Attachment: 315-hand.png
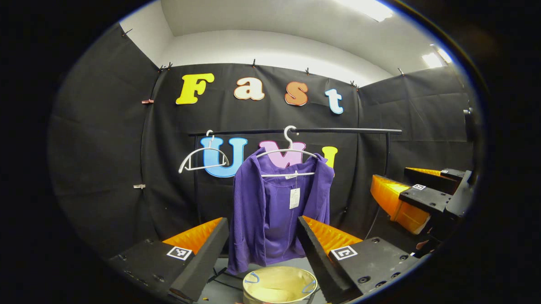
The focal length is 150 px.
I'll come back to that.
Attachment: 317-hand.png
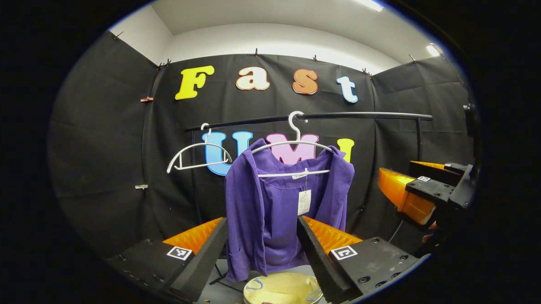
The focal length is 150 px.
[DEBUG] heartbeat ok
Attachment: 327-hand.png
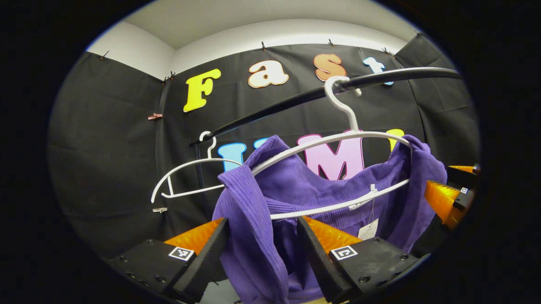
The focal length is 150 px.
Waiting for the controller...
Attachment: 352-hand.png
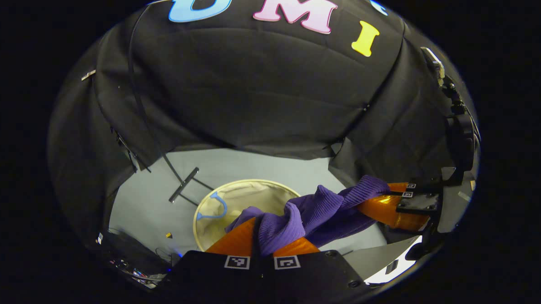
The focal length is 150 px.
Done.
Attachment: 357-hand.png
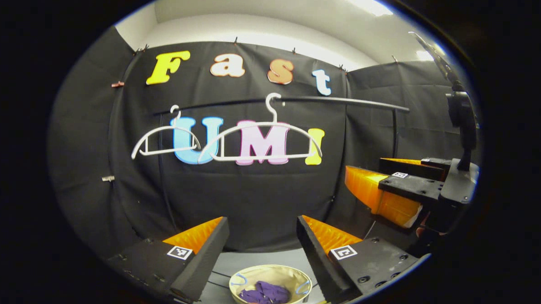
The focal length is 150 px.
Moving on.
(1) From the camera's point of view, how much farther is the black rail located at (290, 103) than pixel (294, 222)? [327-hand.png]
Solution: 5.3 centimeters
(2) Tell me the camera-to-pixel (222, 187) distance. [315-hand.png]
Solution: 92.1 centimeters
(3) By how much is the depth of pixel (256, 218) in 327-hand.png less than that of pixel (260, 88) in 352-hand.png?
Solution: 44.8 centimeters
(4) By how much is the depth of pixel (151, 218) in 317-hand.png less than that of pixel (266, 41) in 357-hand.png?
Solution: 17.3 centimeters
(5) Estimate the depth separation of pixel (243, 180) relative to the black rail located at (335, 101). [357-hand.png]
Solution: 50.3 centimeters
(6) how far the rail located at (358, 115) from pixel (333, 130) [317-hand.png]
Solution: 62.9 centimeters
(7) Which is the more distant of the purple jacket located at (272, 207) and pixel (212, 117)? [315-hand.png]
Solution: pixel (212, 117)
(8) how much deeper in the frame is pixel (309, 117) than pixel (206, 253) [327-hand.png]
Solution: 60.0 centimeters
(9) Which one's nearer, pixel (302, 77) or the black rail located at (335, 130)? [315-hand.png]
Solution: the black rail located at (335, 130)
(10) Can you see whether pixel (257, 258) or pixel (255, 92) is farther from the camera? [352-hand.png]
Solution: pixel (255, 92)
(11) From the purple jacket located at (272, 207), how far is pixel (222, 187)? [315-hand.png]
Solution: 55.1 centimeters
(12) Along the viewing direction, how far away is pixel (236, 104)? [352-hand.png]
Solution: 59.9 centimeters
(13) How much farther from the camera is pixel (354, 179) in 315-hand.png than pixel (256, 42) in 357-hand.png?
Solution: 26.0 centimeters
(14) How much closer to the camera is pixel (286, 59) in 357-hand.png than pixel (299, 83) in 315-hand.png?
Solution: 18.2 centimeters
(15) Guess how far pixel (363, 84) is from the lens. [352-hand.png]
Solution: 56.5 centimeters
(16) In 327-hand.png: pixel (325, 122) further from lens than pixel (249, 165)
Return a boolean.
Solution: true
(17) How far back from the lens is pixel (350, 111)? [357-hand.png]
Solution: 104.2 centimeters
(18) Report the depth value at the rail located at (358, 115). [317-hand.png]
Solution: 30.5 centimeters
